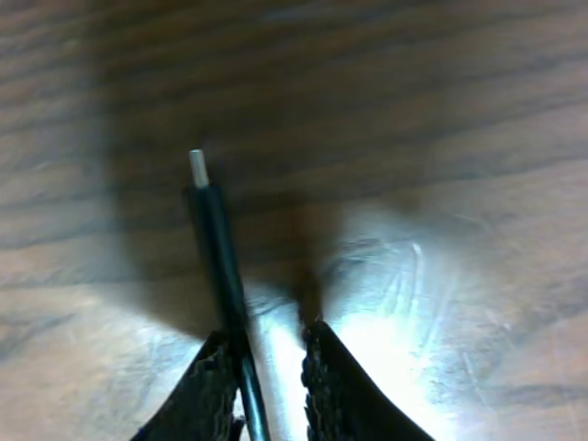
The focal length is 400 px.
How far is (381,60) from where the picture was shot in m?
0.074

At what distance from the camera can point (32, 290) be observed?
0.294 ft

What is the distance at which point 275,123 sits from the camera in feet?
0.254

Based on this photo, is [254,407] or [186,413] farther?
[254,407]

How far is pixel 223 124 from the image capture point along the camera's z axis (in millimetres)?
77

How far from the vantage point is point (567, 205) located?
8.7 cm

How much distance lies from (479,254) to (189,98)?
7.0 centimetres

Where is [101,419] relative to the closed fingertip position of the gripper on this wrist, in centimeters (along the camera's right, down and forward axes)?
(-4.6, 2.2, 1.2)

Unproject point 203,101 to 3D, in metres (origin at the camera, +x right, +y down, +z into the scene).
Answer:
(-0.017, -0.023, 0.075)

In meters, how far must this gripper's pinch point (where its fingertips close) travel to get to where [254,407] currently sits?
0.017

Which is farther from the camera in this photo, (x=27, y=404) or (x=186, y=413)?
(x=27, y=404)

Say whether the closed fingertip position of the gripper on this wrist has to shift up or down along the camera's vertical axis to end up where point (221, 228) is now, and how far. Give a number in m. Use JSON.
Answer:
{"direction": "up", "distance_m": 0.033}

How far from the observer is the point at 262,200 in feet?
0.274

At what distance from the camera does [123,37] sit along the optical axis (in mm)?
70

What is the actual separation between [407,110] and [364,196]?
0.73 inches

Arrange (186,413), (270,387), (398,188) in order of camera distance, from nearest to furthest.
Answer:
(186,413), (398,188), (270,387)

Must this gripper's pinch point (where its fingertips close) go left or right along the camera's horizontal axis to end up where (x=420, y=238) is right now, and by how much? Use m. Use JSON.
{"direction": "right", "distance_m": 0.036}

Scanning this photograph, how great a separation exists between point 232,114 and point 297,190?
0.020 m

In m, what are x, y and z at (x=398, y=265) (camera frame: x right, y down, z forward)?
(0.023, 0.010, 0.091)

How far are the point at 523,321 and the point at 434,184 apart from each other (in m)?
0.044

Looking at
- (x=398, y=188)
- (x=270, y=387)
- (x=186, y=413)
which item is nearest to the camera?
(x=186, y=413)

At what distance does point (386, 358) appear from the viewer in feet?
0.334

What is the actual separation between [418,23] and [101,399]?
4.60 inches

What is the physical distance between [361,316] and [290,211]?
1.27 inches

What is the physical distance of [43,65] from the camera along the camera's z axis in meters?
0.070

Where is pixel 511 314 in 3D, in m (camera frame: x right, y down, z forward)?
(0.051, 0.022, 0.098)

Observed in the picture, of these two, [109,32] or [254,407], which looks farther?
[254,407]
